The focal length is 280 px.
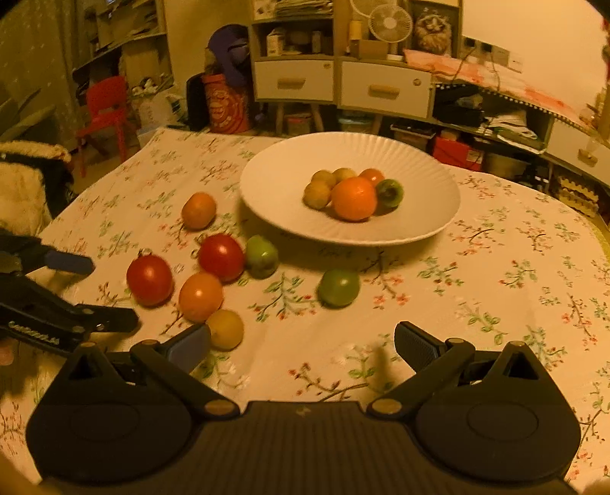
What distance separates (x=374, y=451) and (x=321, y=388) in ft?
0.40

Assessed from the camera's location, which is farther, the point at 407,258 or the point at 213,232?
the point at 213,232

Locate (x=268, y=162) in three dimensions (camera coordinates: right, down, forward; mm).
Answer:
(-36, -102, 288)

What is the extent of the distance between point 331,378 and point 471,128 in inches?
44.96

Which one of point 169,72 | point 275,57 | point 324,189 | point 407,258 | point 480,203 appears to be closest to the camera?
point 407,258

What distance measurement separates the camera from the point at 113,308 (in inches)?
6.47

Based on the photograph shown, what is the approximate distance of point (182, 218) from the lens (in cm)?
26.1

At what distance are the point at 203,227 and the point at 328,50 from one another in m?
1.15

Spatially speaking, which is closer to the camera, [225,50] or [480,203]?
[480,203]

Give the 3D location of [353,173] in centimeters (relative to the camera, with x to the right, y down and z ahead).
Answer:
(5.3, -8.9, 28.3)

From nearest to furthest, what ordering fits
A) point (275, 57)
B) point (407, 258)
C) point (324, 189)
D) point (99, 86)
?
point (407, 258)
point (324, 189)
point (275, 57)
point (99, 86)

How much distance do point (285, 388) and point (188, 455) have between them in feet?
0.41

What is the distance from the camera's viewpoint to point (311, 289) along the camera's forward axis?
0.21 m

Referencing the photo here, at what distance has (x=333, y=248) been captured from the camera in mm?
238

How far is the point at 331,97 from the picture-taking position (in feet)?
3.43

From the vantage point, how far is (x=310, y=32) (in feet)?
3.18

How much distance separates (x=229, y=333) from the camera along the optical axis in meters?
0.17

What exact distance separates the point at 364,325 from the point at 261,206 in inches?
4.87

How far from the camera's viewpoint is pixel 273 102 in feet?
3.99

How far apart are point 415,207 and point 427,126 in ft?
3.29

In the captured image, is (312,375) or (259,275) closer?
(312,375)

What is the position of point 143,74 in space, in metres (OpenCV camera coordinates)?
(-1.013, -1.179, 1.307)

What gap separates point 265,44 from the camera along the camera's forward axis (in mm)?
996
